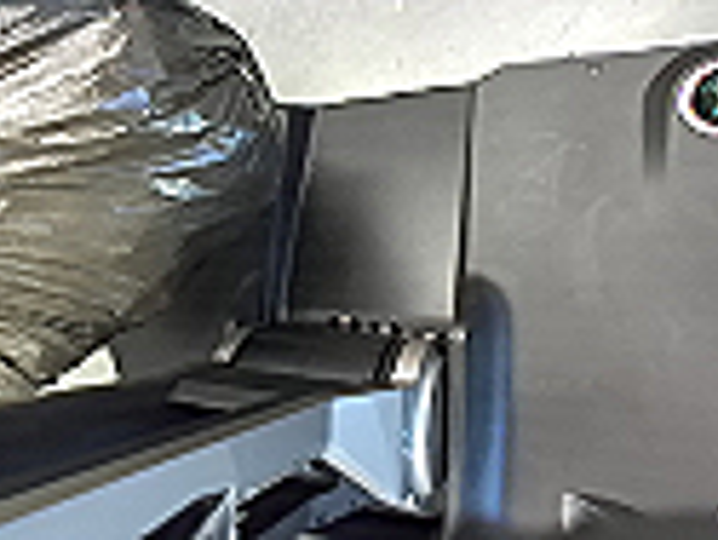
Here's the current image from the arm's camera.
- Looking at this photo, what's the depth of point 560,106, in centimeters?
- Close to 42.4 cm.
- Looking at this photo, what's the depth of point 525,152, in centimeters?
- Close to 42.7 cm.
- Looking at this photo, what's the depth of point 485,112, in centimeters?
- Close to 44.7 cm.
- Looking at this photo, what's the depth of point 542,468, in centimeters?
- Close to 38.0 cm.
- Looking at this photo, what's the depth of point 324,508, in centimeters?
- Close to 29.0 cm.
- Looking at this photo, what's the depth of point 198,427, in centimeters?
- Close to 19.2 cm.
